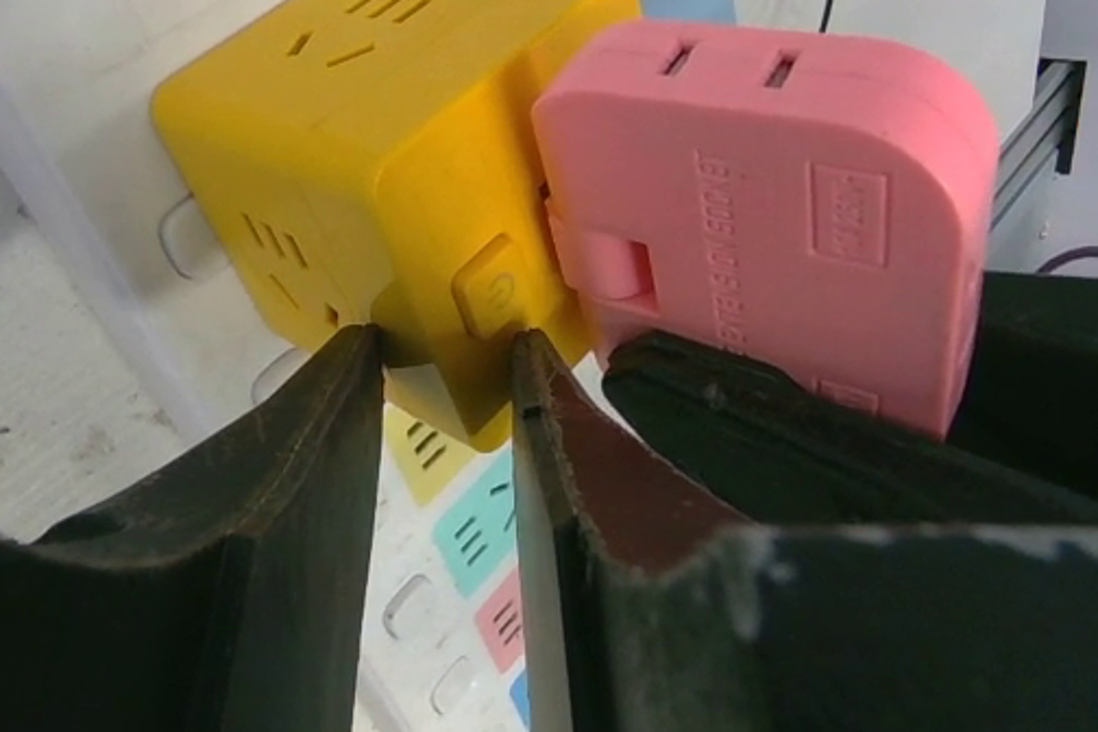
Input: Which sideways nudge to the pink plug block at (770, 160) is the risky one with the yellow cube adapter nearby, left or right from the camera's view?
Output: left
Input: If this photo were flipped vertically, top to bottom, would the pink plug block at (770, 160) be on the left or right side of the yellow cube adapter?
Output: right
